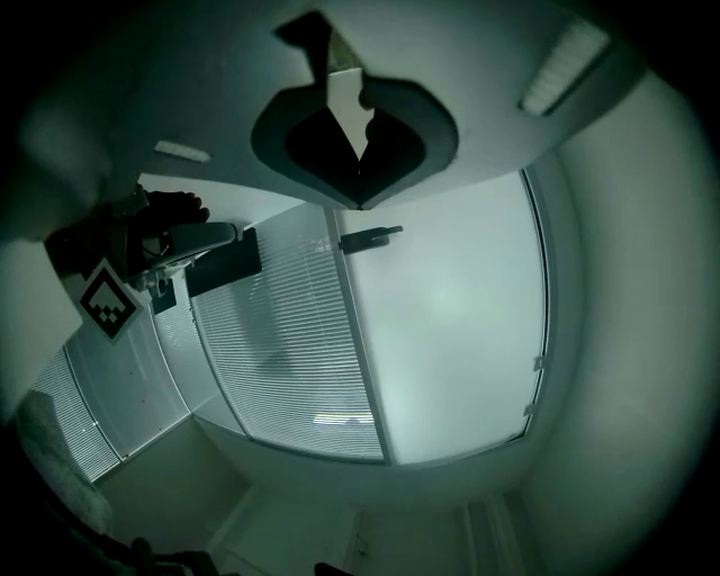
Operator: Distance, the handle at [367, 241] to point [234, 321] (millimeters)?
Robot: 928 millimetres.
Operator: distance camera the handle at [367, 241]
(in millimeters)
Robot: 587 millimetres.
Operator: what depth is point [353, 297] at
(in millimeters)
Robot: 710 millimetres.
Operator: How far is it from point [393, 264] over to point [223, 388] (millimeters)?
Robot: 1549 millimetres.
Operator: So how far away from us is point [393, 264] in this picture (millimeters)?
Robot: 674 millimetres.
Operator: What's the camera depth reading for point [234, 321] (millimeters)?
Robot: 895 millimetres.
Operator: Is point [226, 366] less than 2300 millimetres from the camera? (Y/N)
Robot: Y.
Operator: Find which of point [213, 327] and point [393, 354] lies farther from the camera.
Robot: Point [213, 327].
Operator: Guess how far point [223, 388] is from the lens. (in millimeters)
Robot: 1021 millimetres.
